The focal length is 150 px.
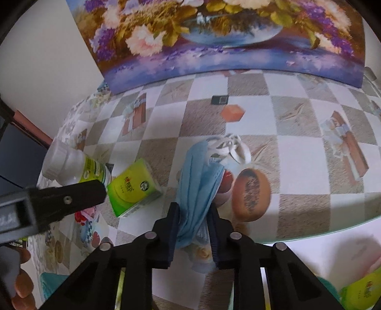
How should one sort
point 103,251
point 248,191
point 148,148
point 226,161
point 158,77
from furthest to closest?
point 158,77, point 148,148, point 226,161, point 248,191, point 103,251

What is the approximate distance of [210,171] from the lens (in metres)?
0.123

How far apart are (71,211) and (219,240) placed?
9.4 cm

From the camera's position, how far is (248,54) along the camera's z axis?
20.3 cm

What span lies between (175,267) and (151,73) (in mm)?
334

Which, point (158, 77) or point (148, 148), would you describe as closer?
point (148, 148)

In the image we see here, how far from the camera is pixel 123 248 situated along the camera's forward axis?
66 millimetres

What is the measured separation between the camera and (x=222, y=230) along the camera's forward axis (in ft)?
0.269

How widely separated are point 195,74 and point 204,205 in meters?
0.243

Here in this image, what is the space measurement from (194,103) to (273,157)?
0.444ft

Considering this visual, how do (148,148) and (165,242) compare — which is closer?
(165,242)

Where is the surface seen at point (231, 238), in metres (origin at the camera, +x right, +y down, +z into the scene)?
(0.022, 0.045, 0.072)

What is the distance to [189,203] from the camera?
4.46 inches

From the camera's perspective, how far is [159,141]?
20.9 cm

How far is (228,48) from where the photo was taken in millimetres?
207

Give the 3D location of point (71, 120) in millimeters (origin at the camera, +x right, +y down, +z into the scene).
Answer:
(-432, -136, 420)

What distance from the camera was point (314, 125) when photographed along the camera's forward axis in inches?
5.50
